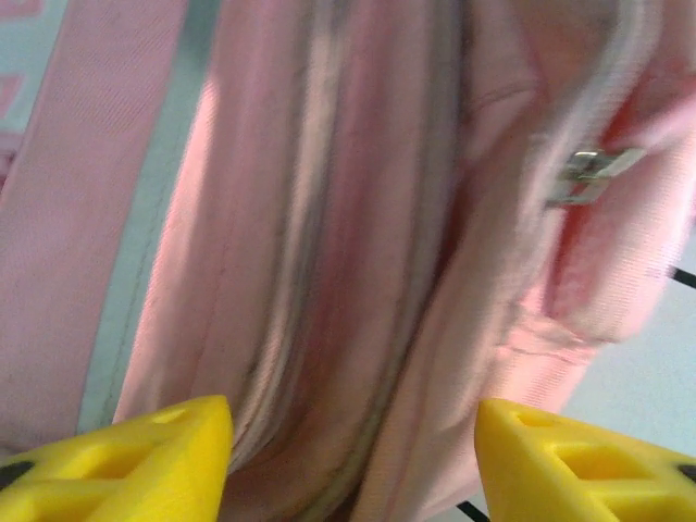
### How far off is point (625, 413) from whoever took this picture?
13.0 centimeters.

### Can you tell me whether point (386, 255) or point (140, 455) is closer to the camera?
Point (140, 455).

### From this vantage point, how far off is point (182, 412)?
8.2 centimeters.

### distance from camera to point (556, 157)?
8.3 centimeters.

